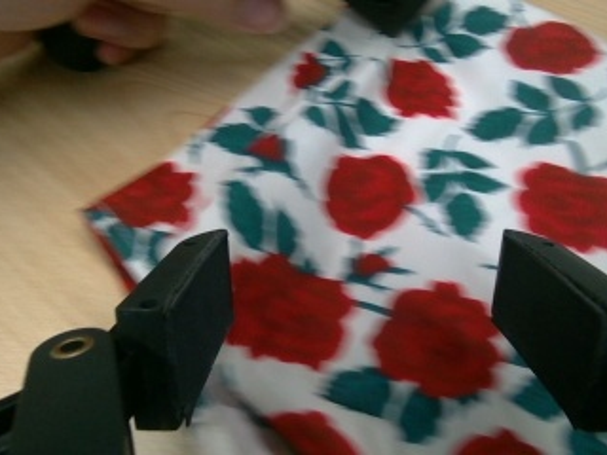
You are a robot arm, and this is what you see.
Operator: please estimate depth for pixel (x=598, y=399)
[cm] A rough figure will do. Format: JSON
Robot: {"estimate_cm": 6}
Operator: Camera distance of the cloth at (x=439, y=190) in cm? A rough figure will do. Format: JSON
Robot: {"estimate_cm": 14}
Operator: What's the distance from my viewpoint to pixel (x=296, y=145) in cm? A rough figure will do. Format: JSON
Robot: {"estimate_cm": 14}
Operator: Guess how far pixel (x=169, y=203) is from the lens. [cm] A rough figure will do. Format: JSON
Robot: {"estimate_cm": 14}
Operator: Please tell me the depth of pixel (x=403, y=186) as seen from the camera. [cm] A rough figure will do. Format: JSON
Robot: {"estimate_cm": 14}
Operator: Depth estimate for pixel (x=598, y=90), please. [cm] A rough figure will do. Format: JSON
Robot: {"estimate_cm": 14}
Operator: Check whether the distance from the camera to pixel (x=283, y=65) is below 9.5 centimeters. Format: JSON
Robot: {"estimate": false}
